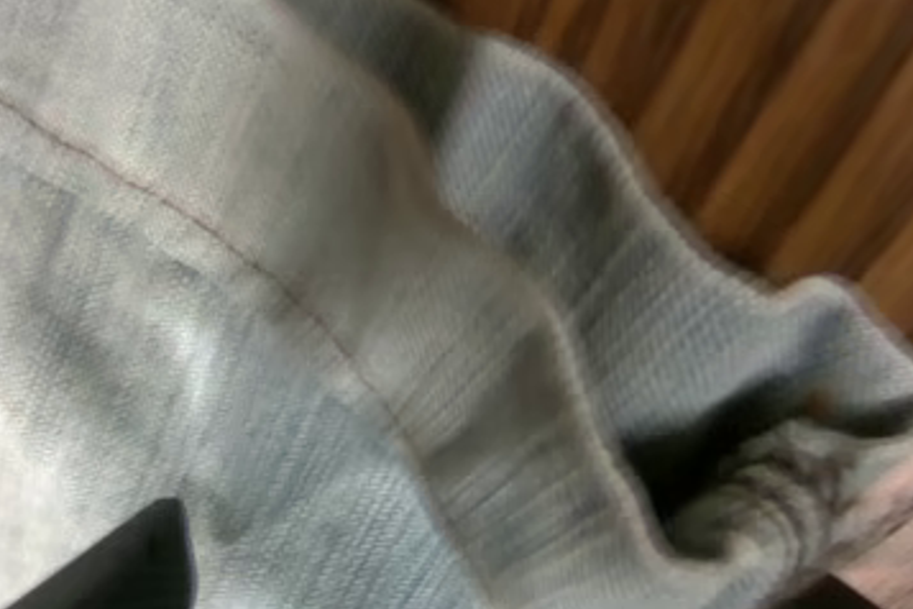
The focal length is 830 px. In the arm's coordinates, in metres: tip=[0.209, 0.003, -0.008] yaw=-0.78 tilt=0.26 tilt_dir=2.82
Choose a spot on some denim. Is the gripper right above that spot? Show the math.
Denim: at (139, 226)
Going straight down, the gripper lands at: (461, 542)
Offset right in the image ≈ -0.038 m
Offset up in the image ≈ 0.033 m
Image right, in the arm's axes = (cos(yaw), sin(yaw)) = (cos(-0.78), sin(-0.78)) = (0.711, -0.703)
Image up, in the arm's axes = (-sin(yaw), cos(yaw)) = (0.703, 0.711)
Move = offset right · image right + offset up · image up = -0.038 · (0.711, -0.703) + 0.033 · (0.703, 0.711) = (-0.004, 0.050) m
Goal = tip + move = (0.209, 0.003) + (-0.004, 0.050) = (0.205, 0.053) m
Distance to move = √((-0.004)² + 0.050²) = 0.050 m
Lined up (within 0.02 m)? 0.050 ≥ 0.02, so no
